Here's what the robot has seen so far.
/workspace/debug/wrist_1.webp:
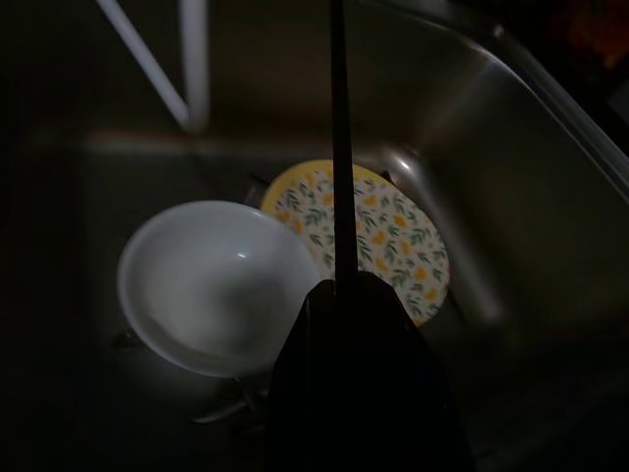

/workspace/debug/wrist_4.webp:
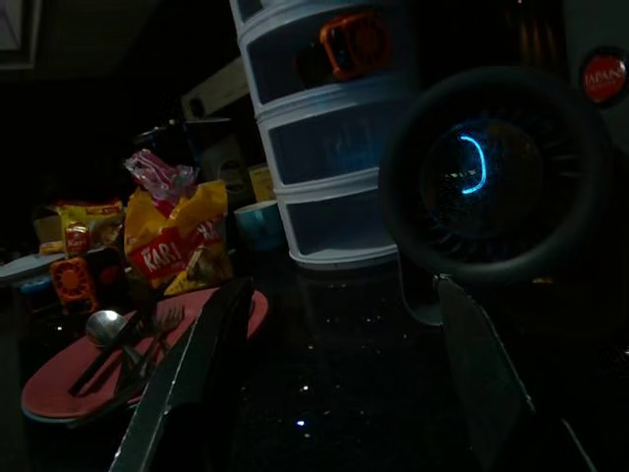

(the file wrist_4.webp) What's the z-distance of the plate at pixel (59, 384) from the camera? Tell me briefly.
It's 332 mm away.
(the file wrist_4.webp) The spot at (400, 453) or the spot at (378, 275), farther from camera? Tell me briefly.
The spot at (378, 275) lies farther out.
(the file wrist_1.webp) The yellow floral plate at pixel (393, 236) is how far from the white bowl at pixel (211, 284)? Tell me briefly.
It comes to 218 mm.
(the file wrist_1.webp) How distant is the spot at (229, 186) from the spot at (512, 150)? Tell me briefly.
I get 316 mm.
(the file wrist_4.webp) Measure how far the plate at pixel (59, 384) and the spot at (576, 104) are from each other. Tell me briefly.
Straight line: 432 mm.
